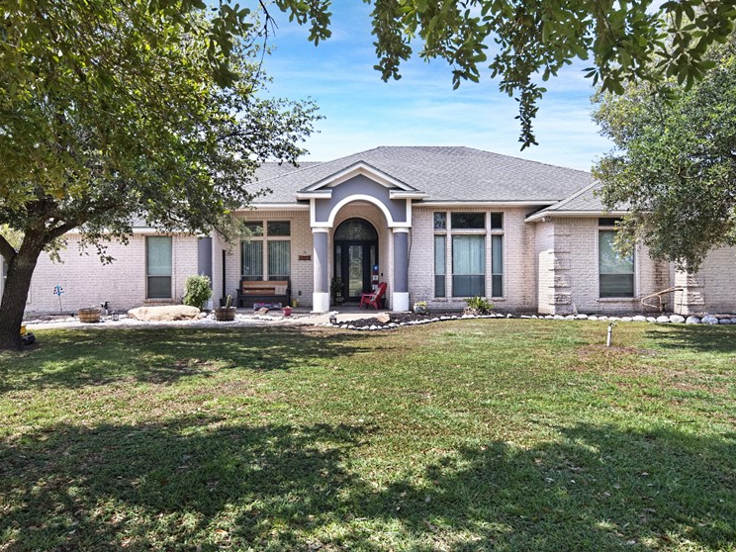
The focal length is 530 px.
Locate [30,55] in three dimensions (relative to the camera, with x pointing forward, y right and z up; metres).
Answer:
(4.67, -3.06, 1.99)

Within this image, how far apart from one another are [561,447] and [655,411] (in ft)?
6.68

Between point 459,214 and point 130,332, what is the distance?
11.3m

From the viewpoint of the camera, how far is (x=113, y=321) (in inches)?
658

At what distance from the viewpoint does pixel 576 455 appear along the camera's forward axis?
15.5 ft

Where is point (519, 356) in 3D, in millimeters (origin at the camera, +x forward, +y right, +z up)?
(9803, 2760, -1473)

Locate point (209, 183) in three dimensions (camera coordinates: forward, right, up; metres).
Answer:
(9.39, -2.86, 1.66)

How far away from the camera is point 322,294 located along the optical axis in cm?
1773

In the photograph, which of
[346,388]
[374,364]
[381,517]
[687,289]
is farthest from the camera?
[687,289]

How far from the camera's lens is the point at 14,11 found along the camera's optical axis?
12.7ft

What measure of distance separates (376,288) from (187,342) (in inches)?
349

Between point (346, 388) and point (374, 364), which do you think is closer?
point (346, 388)

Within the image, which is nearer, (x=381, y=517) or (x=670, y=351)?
(x=381, y=517)

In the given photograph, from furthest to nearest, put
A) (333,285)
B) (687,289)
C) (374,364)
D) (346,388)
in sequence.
(333,285), (687,289), (374,364), (346,388)

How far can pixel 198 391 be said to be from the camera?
23.7 ft

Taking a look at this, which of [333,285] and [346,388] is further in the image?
[333,285]

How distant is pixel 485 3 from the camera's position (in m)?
4.74

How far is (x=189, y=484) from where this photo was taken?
13.4 ft

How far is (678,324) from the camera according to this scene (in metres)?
15.5

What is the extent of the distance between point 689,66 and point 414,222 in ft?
47.9

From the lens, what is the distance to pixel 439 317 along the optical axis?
1687 centimetres

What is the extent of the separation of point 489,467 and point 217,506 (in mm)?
2185

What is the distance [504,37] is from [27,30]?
162 inches
